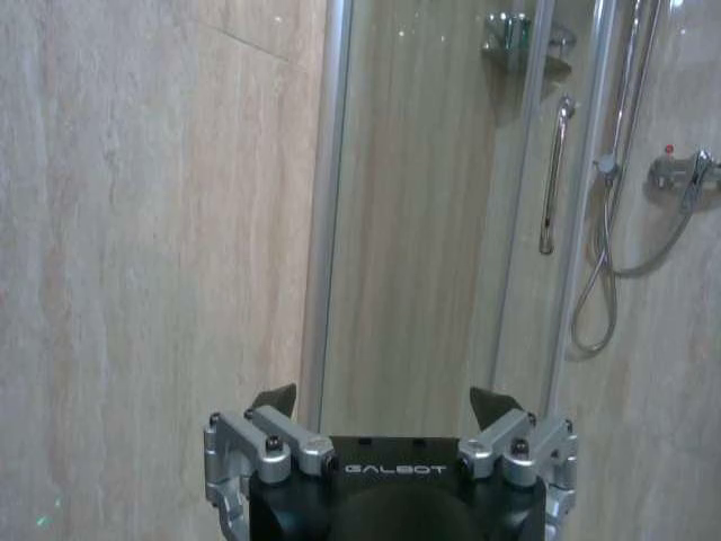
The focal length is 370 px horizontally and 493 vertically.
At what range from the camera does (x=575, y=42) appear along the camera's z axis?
18.46 inches

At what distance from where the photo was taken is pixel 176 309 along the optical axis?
1.758 feet

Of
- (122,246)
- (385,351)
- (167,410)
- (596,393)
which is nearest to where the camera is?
(122,246)

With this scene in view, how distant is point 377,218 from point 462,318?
0.20 meters

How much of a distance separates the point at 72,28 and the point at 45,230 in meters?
0.17

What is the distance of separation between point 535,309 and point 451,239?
0.14 metres

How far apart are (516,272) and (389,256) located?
0.678 feet

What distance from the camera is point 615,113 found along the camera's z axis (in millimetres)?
1040

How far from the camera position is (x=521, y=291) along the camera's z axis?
508 millimetres

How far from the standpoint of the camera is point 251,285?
622mm

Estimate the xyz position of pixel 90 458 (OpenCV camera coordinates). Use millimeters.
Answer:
(-365, 181, 481)

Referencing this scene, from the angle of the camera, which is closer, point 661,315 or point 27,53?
point 27,53

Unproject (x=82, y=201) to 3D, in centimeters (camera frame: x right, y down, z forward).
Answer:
(-34.2, -6.6, 43.8)

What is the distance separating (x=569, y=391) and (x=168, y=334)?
3.390ft

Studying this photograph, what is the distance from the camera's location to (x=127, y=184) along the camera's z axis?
1.543 ft

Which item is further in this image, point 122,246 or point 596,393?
point 596,393

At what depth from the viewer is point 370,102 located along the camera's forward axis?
0.65 metres

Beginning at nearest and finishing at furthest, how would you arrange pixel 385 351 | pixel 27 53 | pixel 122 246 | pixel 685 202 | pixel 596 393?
pixel 27 53 < pixel 122 246 < pixel 385 351 < pixel 685 202 < pixel 596 393

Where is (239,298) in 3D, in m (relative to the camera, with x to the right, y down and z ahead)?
(-0.212, 0.029, 0.607)

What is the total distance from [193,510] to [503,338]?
531 millimetres

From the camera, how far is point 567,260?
1.613 feet

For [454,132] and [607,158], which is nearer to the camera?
[454,132]

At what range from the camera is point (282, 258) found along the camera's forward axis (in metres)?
0.66
